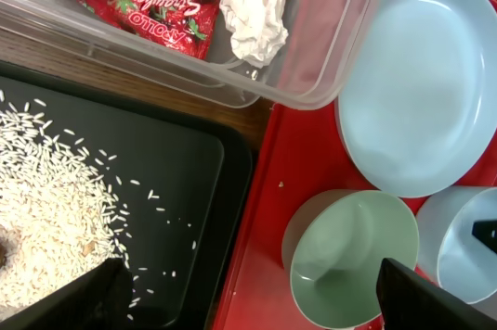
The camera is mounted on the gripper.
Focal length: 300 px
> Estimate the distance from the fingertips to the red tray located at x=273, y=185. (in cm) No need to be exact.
about 16 centimeters
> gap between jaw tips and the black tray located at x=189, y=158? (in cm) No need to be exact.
about 14 centimeters
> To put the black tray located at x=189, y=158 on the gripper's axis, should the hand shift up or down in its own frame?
down
